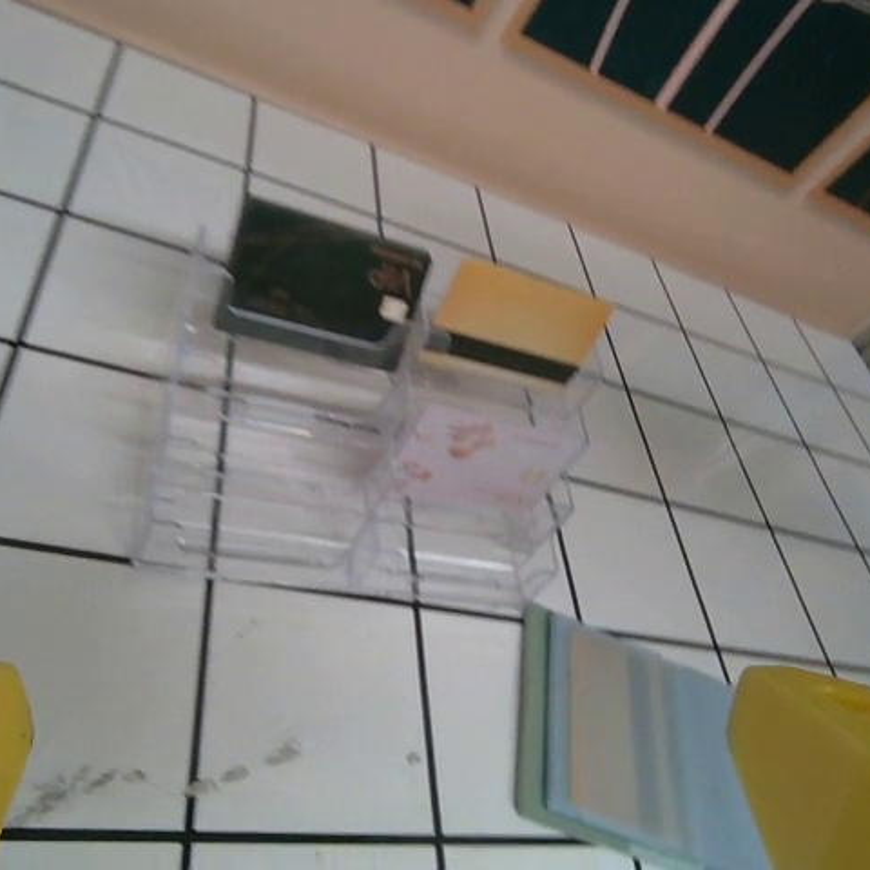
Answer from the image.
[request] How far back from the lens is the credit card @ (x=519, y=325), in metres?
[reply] ~0.338 metres
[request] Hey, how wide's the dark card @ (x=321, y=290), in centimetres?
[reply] ~5.4 centimetres
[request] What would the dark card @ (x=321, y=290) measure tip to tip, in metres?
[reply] ~0.085 metres
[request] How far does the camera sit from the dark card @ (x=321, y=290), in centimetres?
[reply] ~29.9 centimetres
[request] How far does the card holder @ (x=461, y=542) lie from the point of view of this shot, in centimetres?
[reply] ~37.5 centimetres
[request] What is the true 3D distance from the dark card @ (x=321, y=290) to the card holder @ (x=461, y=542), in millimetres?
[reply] ~155 millimetres
